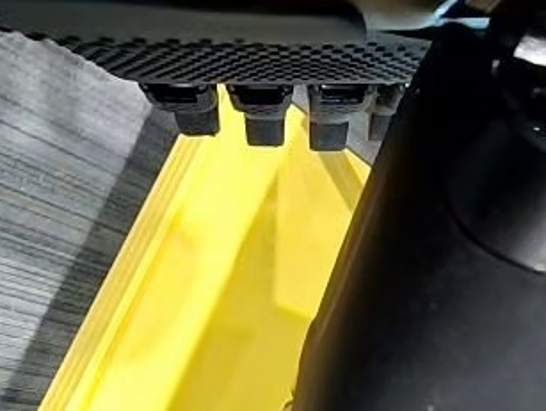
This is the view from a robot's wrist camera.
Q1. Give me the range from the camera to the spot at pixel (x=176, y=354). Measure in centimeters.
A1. It's about 50.7 centimeters away.

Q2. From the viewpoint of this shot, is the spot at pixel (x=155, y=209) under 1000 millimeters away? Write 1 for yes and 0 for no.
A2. 1

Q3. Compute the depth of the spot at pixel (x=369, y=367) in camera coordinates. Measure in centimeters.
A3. Close to 7.9 centimeters.

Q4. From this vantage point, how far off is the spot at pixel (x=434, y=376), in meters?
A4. 0.075 meters, roughly.

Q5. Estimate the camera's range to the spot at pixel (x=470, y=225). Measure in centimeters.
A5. Maybe 6.7 centimeters.

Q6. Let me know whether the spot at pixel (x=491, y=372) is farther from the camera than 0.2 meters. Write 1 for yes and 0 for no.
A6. 0

